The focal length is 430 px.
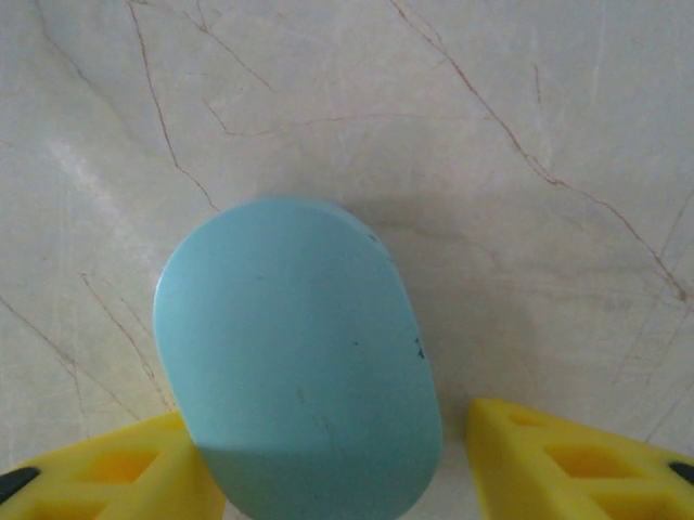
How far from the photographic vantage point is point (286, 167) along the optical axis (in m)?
0.08

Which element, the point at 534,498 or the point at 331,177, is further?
the point at 331,177

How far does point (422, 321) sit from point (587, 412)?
4.2 centimetres

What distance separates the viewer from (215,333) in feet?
0.21

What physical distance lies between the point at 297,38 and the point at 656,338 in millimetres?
94

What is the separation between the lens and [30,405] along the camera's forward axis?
9.5 centimetres

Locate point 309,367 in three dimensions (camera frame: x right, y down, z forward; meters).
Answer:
(-0.005, 0.016, 0.065)

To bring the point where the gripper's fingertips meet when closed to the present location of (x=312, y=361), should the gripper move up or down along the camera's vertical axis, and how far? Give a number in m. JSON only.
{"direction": "up", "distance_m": 0.020}

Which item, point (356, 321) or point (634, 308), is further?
point (634, 308)

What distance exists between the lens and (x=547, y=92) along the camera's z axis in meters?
0.08

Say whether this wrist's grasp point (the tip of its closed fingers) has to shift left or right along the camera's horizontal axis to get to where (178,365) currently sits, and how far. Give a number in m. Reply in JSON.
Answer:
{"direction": "left", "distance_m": 0.027}

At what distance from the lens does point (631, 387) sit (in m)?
0.09

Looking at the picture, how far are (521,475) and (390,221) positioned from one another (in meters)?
0.05

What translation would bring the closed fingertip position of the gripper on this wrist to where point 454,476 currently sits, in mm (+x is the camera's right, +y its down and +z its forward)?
(24, 14, 4)

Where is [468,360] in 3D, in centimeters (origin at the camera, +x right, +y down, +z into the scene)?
(2.7, 2.1, 9.0)

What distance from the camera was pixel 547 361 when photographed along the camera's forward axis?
90 millimetres

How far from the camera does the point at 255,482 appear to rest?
0.226 ft

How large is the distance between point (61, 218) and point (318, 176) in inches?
2.10

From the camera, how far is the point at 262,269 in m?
0.06

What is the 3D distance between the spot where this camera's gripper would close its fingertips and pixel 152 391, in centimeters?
4.4

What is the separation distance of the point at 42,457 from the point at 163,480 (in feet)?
0.07

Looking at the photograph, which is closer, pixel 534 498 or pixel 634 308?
pixel 534 498

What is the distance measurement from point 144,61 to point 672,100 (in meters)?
0.10

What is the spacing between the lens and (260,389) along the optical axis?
0.216 feet

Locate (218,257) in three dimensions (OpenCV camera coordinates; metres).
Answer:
(-0.018, -0.001, 0.063)
